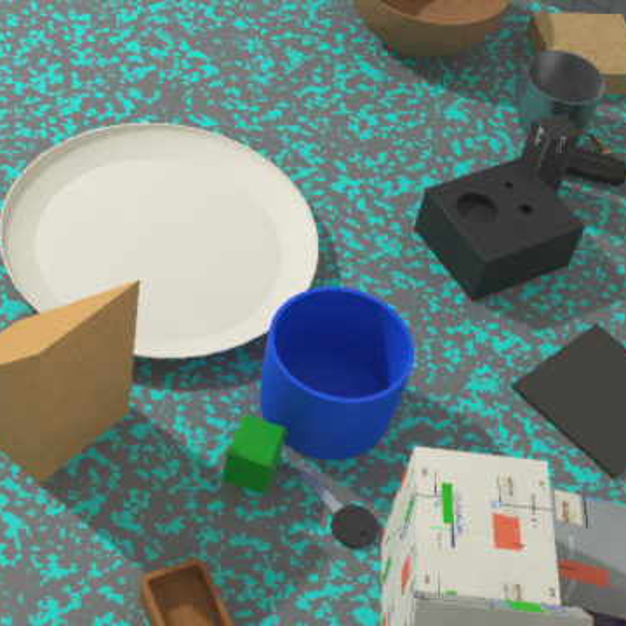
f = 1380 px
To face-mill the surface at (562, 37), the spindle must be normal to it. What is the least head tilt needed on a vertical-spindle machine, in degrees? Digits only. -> 0
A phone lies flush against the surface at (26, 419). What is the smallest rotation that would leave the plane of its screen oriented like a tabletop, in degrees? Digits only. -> 90
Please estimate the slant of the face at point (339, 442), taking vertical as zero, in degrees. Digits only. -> 3
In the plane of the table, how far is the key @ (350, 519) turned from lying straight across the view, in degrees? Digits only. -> 49
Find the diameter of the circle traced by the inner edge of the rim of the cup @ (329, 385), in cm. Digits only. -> 7.7
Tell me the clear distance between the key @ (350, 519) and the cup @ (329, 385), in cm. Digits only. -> 1.0
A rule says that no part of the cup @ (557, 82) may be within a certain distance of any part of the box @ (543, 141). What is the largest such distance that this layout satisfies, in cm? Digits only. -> 2.9
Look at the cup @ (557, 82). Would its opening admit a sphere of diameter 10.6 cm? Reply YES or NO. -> NO
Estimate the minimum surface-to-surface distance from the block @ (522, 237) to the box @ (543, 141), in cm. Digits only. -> 0.5
